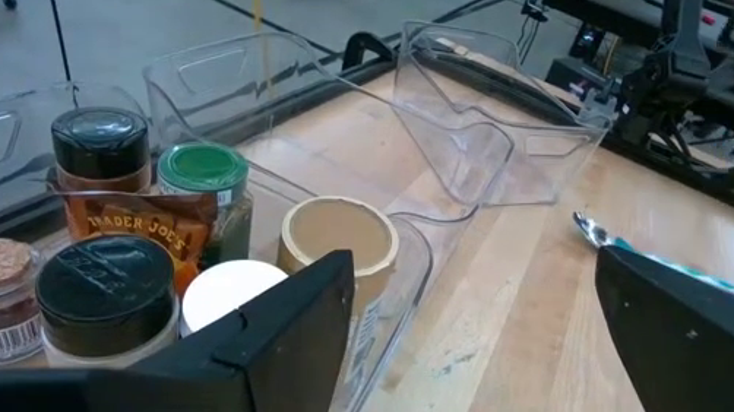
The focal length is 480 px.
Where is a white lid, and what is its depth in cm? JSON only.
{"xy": [237, 279], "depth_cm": 19.6}
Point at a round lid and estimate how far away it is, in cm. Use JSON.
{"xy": [107, 276], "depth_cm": 17.8}
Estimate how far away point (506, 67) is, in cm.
85.8
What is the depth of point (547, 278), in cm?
43.0
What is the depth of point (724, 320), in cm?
6.9
